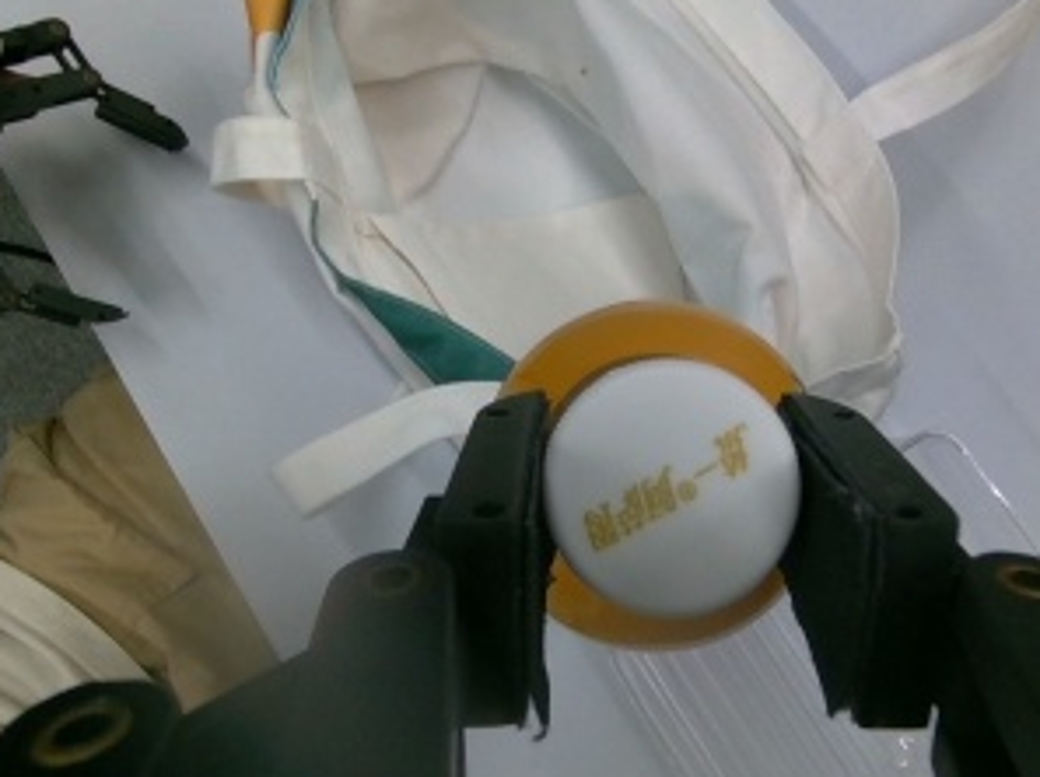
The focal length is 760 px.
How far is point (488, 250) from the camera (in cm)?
36.7
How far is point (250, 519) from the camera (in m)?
0.381
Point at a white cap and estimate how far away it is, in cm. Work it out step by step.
Pixel: (670, 460)
Opposite edges: (548, 488), (800, 488)
Span in pixels = 800 - 548 = 252 px
Physical span ~ 2.9 cm
Depth = focal length * physical span / span in pixels = 760 * 2.9 / 252 = 8.7 cm
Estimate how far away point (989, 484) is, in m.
0.353
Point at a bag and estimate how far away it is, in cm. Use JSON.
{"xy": [541, 152], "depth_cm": 37.5}
